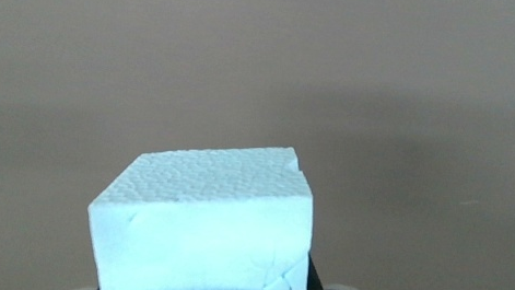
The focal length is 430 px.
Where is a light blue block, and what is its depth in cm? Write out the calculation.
Position in the image: (201, 232)
Edges: (97, 268), (307, 262)
Size in the image = √((307 - 97)² + (268 - 262)²) = 210 px
Physical size ≈ 5.9 cm
Depth = focal length × physical size / size in the image = 430 × 5.9 / 210 = 12.1 cm
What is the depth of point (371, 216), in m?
0.456
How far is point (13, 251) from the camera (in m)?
0.502
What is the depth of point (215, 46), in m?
0.415
